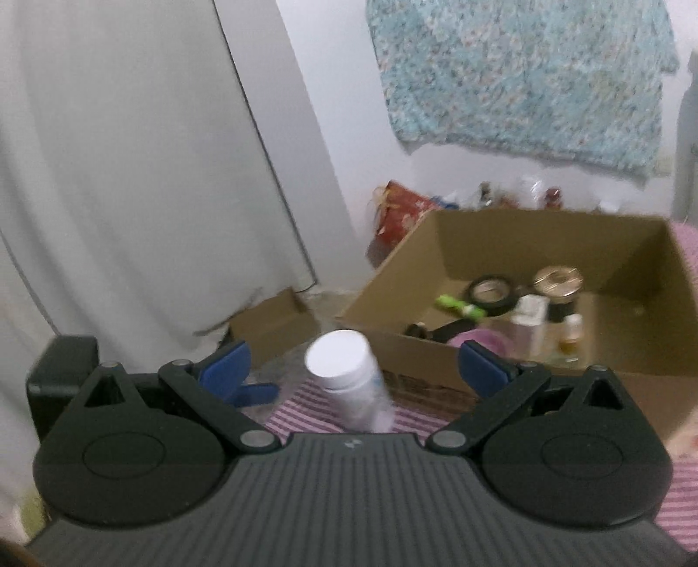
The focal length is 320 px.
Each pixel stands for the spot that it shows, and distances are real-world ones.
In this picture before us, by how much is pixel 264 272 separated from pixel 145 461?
4.198ft

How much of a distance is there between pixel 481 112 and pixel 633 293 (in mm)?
1175

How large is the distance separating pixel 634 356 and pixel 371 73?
4.589 feet

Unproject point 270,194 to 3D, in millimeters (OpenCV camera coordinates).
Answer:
(-335, -338, 1252)

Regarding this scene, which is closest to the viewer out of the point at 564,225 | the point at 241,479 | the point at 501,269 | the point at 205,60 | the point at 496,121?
the point at 241,479

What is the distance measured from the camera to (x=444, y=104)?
127.4cm

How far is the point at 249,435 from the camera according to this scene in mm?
58

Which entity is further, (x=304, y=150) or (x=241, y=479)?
(x=304, y=150)

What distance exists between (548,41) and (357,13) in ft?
2.680

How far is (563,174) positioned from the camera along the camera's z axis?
116.2 centimetres

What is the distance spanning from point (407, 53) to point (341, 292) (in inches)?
43.57

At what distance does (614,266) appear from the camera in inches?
12.26

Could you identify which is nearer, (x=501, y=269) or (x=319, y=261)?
(x=501, y=269)

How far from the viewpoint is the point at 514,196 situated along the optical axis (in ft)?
4.382

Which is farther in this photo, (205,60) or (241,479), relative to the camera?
(205,60)

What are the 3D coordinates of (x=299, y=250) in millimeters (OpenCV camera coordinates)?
(-235, -124, 1388)

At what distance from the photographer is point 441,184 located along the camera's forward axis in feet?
5.001

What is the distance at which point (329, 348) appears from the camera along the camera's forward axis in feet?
1.020

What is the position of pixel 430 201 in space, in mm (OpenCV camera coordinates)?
(313, -324, 1315)

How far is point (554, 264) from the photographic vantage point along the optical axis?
1.196 ft

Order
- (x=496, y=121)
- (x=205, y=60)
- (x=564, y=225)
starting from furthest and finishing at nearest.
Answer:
1. (x=496, y=121)
2. (x=205, y=60)
3. (x=564, y=225)

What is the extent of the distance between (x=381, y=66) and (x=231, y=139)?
0.768m

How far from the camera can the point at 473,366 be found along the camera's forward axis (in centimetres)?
11.1
